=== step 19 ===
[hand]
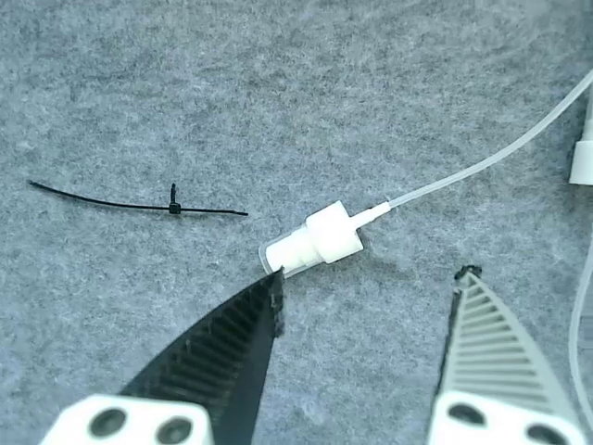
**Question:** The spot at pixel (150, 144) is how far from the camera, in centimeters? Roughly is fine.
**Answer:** 19cm

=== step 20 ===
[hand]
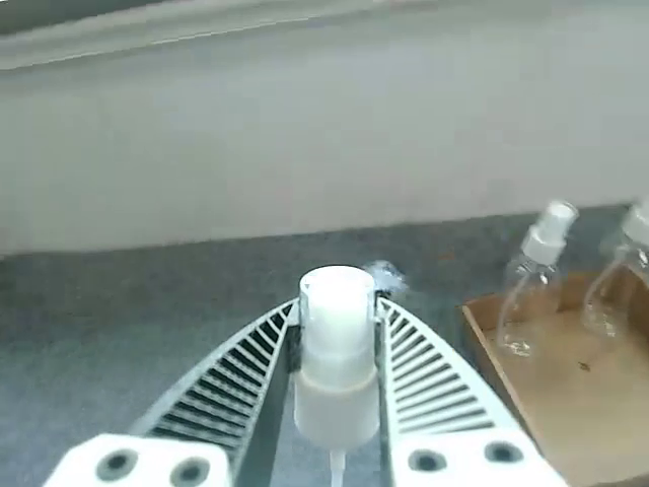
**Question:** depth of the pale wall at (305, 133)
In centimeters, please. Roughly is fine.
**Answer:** 45cm

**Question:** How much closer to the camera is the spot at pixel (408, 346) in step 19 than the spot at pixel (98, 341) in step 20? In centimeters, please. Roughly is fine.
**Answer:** 28cm

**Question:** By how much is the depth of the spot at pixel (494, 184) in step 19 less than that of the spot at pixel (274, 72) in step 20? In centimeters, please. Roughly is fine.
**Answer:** 23cm

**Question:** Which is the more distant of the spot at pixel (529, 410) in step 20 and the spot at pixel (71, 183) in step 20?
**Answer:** the spot at pixel (71, 183) in step 20

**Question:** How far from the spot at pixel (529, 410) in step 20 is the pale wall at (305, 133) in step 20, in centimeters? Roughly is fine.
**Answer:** 31cm

